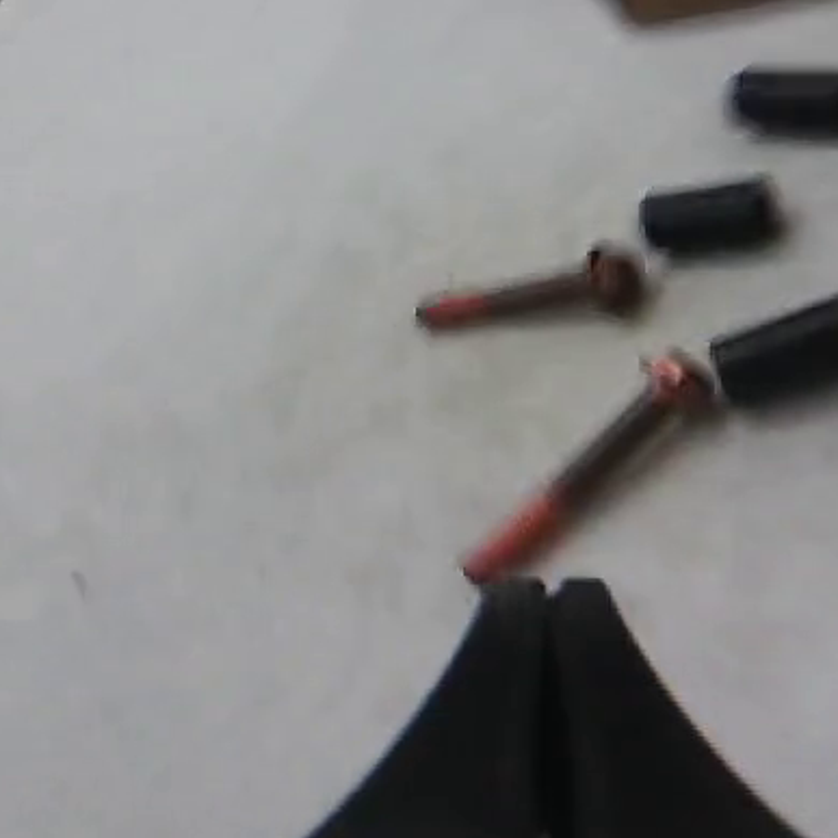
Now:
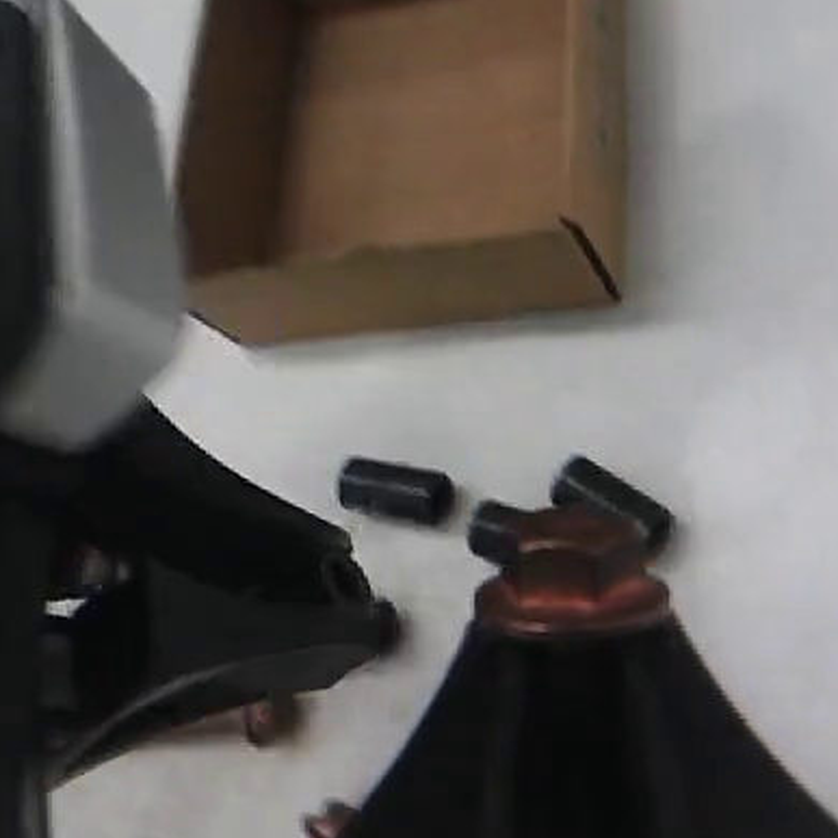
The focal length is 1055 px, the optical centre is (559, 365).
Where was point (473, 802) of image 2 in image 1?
on the gripper
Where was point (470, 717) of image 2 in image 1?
on the gripper
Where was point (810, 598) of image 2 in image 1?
out of view
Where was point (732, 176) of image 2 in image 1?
out of view
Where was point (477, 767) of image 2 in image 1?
on the gripper
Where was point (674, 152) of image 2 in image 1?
out of view
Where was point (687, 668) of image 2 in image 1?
on the gripper
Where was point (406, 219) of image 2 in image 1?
out of view
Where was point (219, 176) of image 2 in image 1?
out of view
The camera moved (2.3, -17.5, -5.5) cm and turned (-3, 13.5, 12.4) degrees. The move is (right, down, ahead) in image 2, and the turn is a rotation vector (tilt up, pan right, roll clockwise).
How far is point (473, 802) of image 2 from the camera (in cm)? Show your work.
Match in image 1: it moves with the camera, so can't triangulate
Estimated depth: about 8.0 cm
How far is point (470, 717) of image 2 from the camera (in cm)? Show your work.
Match in image 1: it moves with the camera, so can't triangulate
Estimated depth: about 9.2 cm
